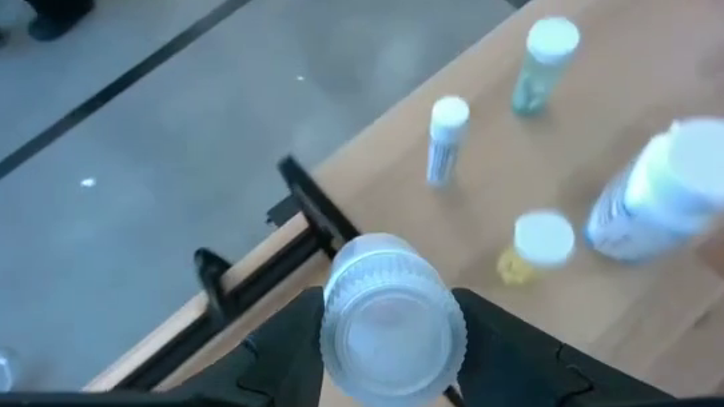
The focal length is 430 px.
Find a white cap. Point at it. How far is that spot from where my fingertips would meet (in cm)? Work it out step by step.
Where the fingertips would meet: at (395, 310), depth ≈ 11.0 cm
White cap: at (553, 36), depth ≈ 23.9 cm
Forward = object depth - fingertip depth = 23.9 - 11.0 = 12.9 cm
Right of the fingertips ≈ 10.0 cm
Down from the fingertips ≈ -12.9 cm
Total distance = sqrt(forward^2 + right^2 + down^2) = sqrt(12.9^2 + 10.0^2 + (-12.9)^2) = 20.8 cm
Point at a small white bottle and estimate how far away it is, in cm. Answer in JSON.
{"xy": [449, 119], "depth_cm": 21.5}
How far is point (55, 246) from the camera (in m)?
1.421
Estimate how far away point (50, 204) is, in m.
1.474
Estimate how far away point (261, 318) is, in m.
0.416
